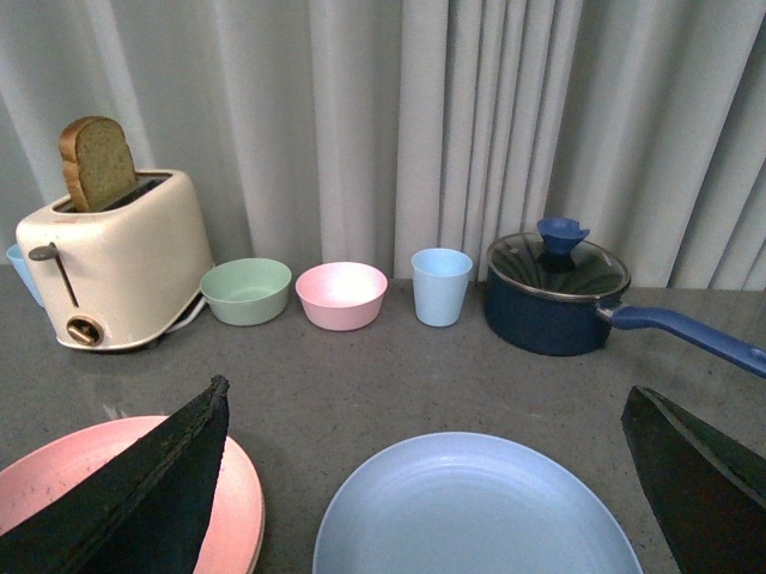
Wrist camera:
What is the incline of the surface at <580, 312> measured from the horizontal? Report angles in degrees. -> 90 degrees
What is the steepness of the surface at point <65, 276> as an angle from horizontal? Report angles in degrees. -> 89 degrees
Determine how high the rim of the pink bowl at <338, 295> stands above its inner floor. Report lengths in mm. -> 40 mm
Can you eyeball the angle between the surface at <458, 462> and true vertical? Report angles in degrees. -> 65 degrees
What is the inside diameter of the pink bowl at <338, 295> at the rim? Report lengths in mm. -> 112 mm
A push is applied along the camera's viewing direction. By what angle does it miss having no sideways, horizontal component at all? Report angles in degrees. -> 60 degrees
